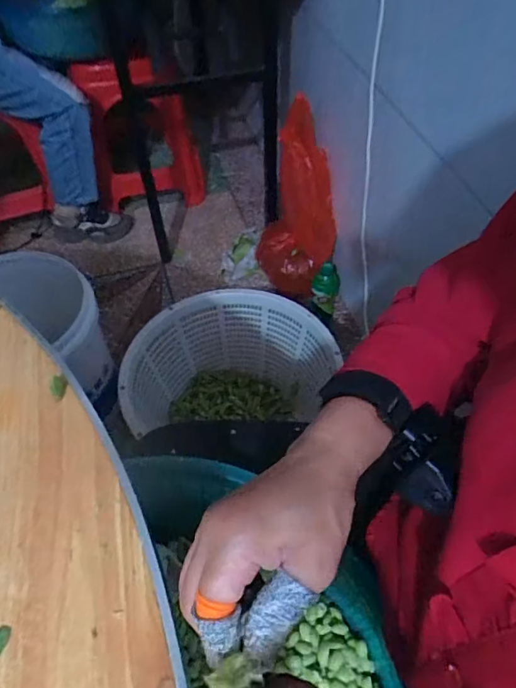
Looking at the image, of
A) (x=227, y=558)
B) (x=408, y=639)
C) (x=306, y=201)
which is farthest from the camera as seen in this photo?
(x=306, y=201)

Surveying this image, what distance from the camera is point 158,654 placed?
0.875 ft

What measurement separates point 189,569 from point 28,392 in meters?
0.202

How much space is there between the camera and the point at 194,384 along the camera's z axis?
3.988ft

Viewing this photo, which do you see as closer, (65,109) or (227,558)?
(227,558)

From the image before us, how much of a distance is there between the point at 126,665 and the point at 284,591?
0.354ft

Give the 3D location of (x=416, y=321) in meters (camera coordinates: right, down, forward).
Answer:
(0.109, -0.015, 0.330)

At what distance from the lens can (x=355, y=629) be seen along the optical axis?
0.413 metres

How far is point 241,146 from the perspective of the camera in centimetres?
236.6

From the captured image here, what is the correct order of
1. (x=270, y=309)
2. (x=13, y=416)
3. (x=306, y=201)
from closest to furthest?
(x=13, y=416) < (x=270, y=309) < (x=306, y=201)

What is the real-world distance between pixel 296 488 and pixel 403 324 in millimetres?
147

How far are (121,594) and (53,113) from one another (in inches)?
55.65

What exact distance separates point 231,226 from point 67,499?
1.518 m

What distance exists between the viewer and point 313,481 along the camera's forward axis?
0.251 meters

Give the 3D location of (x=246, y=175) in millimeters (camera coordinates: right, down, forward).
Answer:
(-50, -721, 2059)

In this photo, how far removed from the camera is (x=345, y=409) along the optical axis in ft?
0.949

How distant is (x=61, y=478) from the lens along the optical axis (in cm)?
32.8

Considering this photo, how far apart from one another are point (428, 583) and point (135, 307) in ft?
4.425

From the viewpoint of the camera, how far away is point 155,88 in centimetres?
134.7

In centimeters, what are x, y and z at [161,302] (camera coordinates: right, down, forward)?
(-30.7, -13.1, 153.5)

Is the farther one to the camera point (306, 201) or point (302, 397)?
point (306, 201)

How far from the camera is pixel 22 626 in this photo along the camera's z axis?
27.6 centimetres

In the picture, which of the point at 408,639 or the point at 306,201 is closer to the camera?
the point at 408,639
